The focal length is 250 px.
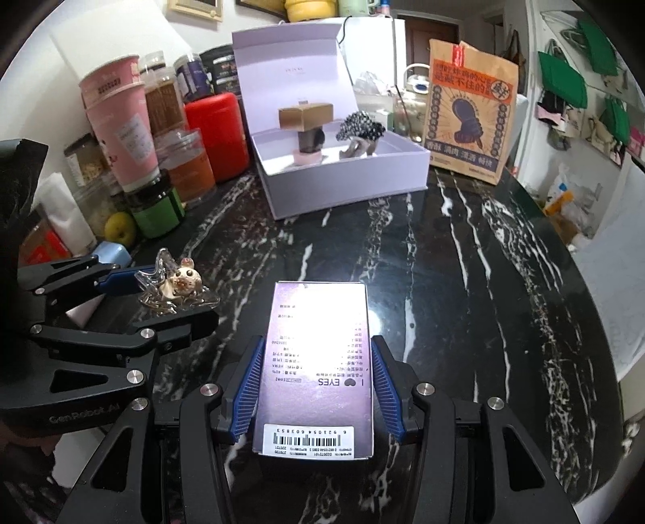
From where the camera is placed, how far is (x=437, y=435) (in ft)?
0.179

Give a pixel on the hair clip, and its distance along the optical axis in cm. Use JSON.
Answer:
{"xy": [177, 290], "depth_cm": 12.6}

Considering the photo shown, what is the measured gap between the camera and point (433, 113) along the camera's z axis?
12.38 inches

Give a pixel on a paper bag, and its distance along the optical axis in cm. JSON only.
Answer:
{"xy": [467, 109], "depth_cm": 27.9}

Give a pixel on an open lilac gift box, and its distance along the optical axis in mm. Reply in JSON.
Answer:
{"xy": [346, 189], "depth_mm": 290}

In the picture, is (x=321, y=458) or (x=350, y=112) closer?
(x=321, y=458)

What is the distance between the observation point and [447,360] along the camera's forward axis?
0.155m

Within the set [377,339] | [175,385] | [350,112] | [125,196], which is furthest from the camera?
[350,112]

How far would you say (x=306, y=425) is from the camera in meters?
0.089

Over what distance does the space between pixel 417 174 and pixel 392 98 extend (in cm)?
26.8

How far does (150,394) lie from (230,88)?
52.8 centimetres

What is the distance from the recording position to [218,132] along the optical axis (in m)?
0.329

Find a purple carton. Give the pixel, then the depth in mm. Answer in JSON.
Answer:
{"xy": [318, 362], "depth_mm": 107}

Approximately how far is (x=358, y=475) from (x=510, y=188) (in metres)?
0.485

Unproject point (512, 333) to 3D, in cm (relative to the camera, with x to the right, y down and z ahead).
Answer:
(16.5, 5.0, 15.9)

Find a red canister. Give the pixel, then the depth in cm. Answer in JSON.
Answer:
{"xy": [217, 133], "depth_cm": 33.0}

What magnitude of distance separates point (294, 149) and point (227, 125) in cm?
14.5

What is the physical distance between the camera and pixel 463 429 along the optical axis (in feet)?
0.205

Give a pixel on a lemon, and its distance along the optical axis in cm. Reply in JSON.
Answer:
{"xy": [120, 229], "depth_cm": 26.1}

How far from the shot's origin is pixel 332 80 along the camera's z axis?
39.0 cm

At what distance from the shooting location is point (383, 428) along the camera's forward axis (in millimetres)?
129

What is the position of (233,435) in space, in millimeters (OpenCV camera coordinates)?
(-27, 51, 63)

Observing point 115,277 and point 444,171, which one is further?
point 444,171
